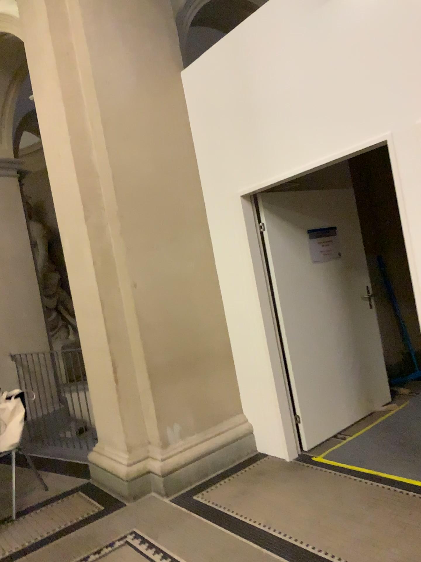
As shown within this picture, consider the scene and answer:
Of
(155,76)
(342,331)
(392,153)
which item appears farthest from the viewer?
(342,331)

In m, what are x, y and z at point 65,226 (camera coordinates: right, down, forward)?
(-1.12, -0.38, 3.63)

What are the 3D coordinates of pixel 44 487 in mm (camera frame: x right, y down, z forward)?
(-1301, 1667, 3660)

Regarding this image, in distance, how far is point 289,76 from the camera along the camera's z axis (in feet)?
9.66

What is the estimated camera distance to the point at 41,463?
13.7 feet

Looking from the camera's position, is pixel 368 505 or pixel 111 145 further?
pixel 111 145

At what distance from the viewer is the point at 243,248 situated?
139 inches

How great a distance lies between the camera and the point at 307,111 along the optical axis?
2.88m

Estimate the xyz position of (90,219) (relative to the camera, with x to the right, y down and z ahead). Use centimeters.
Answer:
(-88, -41, 343)

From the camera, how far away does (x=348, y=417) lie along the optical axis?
13.1ft

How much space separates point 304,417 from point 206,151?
7.33ft

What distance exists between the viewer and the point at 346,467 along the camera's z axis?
10.1ft

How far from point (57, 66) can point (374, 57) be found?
229 centimetres

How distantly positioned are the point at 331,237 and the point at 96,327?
214cm

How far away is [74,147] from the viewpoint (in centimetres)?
348

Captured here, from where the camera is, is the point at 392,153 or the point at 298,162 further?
the point at 298,162

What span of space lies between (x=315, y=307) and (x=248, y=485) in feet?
4.98

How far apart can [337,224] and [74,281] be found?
2336 mm

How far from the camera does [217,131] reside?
140 inches

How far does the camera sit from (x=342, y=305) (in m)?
4.14

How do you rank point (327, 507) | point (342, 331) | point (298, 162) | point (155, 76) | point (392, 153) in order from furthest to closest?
point (342, 331) > point (155, 76) > point (298, 162) > point (327, 507) > point (392, 153)

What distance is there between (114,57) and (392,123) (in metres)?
2.14

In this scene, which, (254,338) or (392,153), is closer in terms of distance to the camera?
(392,153)
